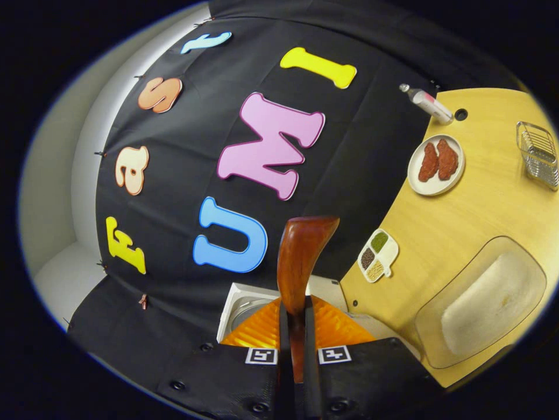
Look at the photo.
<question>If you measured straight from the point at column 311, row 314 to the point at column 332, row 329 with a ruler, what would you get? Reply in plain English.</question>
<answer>distance from the point at column 311, row 314 to the point at column 332, row 329 is roughly 2.2 cm</answer>
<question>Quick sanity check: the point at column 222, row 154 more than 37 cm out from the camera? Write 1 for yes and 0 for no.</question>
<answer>1</answer>
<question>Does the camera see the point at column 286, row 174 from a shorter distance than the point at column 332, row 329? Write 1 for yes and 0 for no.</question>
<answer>0</answer>
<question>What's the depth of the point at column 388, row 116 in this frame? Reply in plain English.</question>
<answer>In camera coordinates, the point at column 388, row 116 has a depth of 53.9 cm.</answer>
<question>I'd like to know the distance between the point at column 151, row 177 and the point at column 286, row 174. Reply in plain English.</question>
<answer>From the point at column 151, row 177 to the point at column 286, row 174 it is 60.8 cm.</answer>
